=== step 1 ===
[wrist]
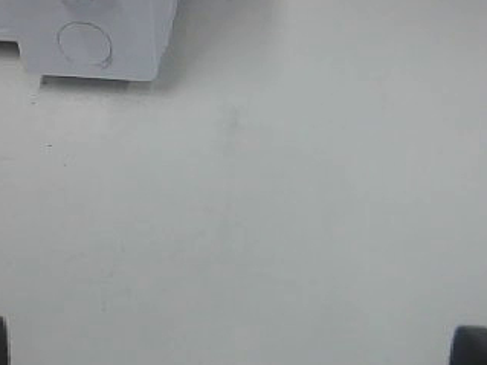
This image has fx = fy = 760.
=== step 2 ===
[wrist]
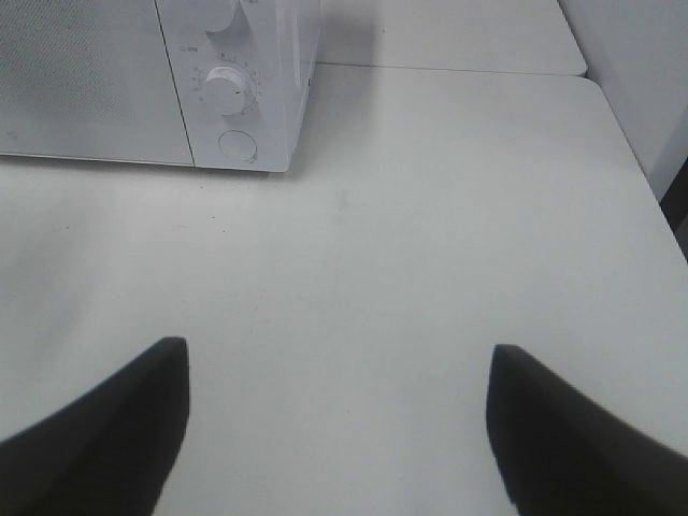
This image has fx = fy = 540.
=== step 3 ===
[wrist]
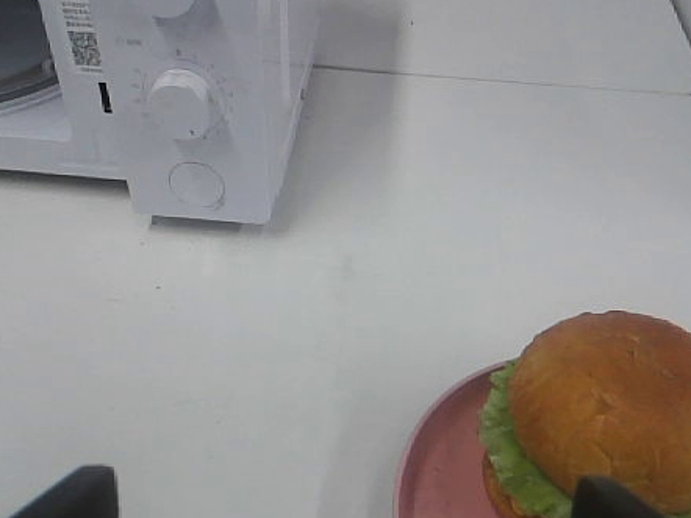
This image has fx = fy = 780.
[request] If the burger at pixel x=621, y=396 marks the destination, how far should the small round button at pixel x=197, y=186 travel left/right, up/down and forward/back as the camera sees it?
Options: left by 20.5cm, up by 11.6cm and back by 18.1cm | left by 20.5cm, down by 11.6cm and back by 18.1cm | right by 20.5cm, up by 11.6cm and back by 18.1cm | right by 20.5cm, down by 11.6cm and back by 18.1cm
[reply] right by 20.5cm, down by 11.6cm and back by 18.1cm
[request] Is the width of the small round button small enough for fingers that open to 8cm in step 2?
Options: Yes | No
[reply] Yes
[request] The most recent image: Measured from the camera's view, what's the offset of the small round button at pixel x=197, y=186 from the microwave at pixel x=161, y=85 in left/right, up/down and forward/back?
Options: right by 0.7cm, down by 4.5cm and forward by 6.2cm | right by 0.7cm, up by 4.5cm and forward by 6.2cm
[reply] right by 0.7cm, down by 4.5cm and forward by 6.2cm
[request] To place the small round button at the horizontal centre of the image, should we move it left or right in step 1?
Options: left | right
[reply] right
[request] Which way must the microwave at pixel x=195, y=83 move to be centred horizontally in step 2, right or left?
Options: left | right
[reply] right
